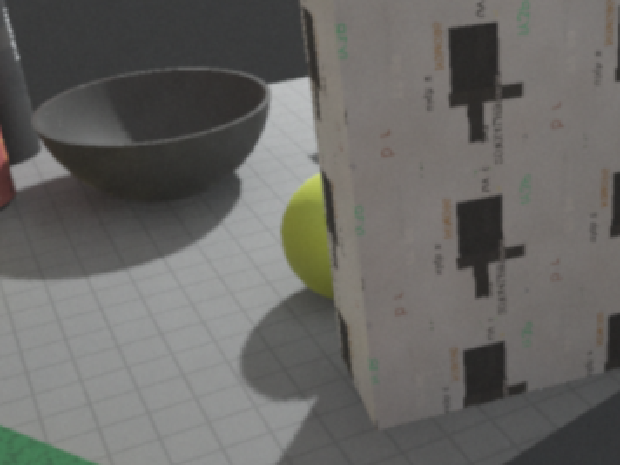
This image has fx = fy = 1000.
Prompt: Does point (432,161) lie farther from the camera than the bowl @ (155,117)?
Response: no

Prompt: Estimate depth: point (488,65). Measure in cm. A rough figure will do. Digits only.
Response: 34

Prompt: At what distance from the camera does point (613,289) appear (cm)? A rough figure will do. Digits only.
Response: 39

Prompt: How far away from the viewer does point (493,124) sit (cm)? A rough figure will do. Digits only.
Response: 34

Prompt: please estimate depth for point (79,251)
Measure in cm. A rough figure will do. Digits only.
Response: 56

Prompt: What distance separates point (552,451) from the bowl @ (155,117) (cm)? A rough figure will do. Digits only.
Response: 40

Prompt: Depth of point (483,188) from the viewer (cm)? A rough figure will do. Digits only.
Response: 35

